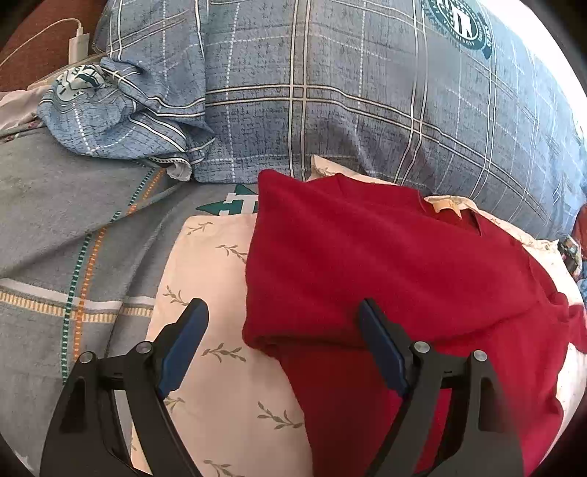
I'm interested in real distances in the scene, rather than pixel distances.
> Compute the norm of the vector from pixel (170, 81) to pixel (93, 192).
14.7 centimetres
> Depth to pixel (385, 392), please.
8.8 centimetres
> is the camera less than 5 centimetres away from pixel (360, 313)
No
